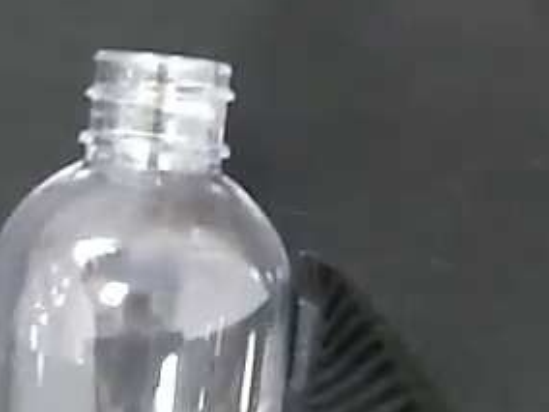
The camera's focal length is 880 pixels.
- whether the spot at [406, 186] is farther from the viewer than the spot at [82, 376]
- Yes.
